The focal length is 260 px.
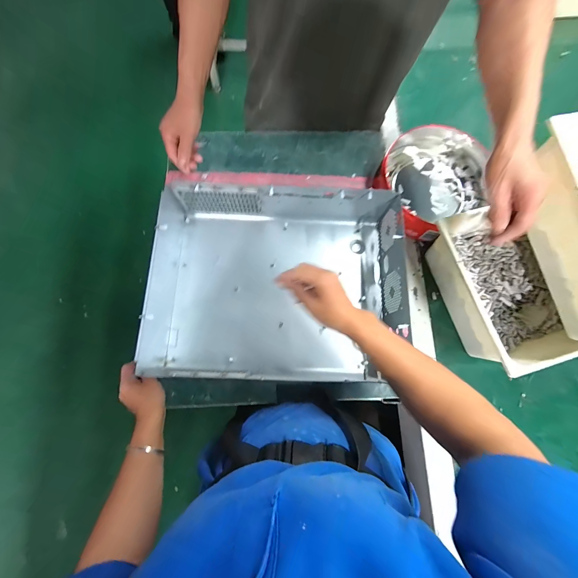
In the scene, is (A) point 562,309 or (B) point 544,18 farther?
(A) point 562,309

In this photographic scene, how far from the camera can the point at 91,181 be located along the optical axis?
1.647 meters

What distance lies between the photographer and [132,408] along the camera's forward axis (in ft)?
1.458

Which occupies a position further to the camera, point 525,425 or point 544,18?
point 525,425

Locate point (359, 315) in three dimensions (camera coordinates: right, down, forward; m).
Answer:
(0.087, 0.033, 0.323)

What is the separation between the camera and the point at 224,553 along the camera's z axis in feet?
0.596

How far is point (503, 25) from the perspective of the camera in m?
0.357

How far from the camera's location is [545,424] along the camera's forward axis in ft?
1.609

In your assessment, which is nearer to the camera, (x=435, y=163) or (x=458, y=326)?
(x=458, y=326)

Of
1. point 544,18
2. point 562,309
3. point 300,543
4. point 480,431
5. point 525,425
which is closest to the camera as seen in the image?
point 300,543

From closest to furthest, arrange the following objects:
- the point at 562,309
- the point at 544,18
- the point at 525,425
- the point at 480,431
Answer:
1. the point at 480,431
2. the point at 544,18
3. the point at 562,309
4. the point at 525,425

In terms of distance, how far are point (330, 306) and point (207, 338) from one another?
294mm

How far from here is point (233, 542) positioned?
0.610 ft

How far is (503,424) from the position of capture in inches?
9.94

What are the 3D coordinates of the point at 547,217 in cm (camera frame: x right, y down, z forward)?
(41.8, -11.5, 42.4)

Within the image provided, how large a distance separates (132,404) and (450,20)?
3.498 feet

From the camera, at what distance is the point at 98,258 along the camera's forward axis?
1360mm

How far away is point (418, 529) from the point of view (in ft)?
0.623

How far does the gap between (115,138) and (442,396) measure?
240.9cm

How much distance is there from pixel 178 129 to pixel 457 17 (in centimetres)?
70.0

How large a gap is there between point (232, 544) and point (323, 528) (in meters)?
0.066

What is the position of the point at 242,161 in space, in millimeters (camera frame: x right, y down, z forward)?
(-103, -284, 584)

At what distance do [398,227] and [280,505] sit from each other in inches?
17.08
